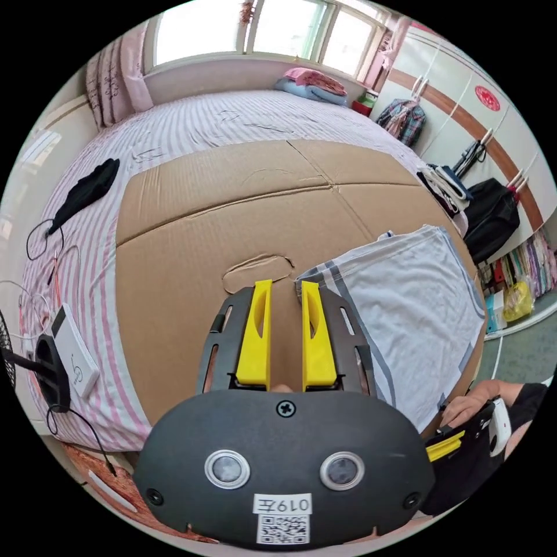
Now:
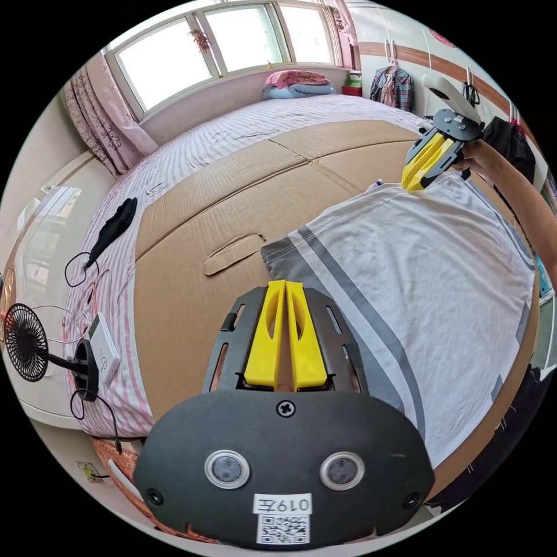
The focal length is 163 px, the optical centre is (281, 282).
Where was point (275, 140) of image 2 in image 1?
[295, 146]
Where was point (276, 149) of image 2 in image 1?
[297, 159]
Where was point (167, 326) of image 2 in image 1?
[175, 346]
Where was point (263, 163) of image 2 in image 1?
[285, 171]
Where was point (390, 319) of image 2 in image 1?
[384, 352]
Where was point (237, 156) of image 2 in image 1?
[254, 150]
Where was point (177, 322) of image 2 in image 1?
[190, 342]
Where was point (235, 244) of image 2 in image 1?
[260, 263]
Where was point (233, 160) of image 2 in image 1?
[250, 153]
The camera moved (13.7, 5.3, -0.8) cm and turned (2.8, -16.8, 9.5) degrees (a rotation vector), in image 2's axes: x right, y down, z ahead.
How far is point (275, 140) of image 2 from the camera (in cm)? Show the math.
Same point in image 1: (295, 146)
Lens distortion: too large to triangulate
Depth by eye ≈ 49.3 cm
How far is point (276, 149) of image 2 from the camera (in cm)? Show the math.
Same point in image 1: (297, 159)
Lens distortion: too large to triangulate
Depth by eye ≈ 44.8 cm
